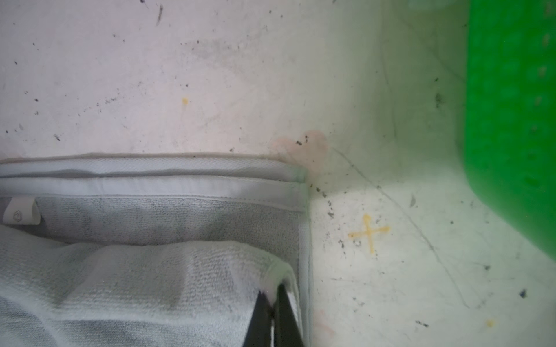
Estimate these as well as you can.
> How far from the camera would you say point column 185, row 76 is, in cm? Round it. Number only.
13
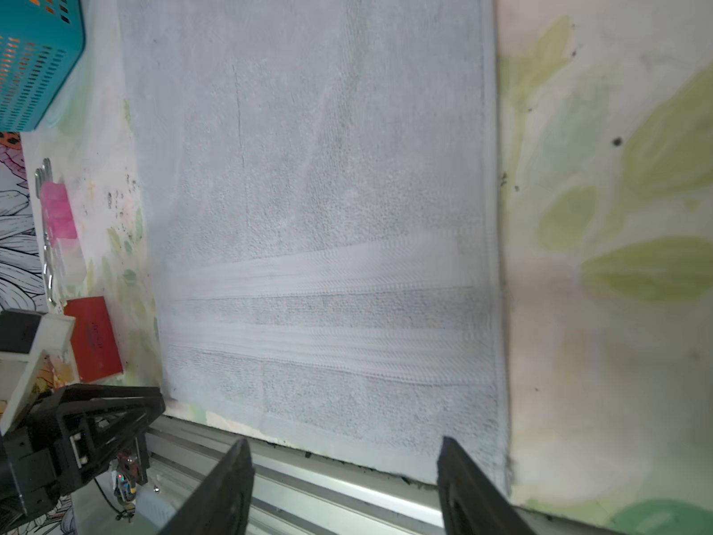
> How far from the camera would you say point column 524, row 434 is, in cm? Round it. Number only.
14
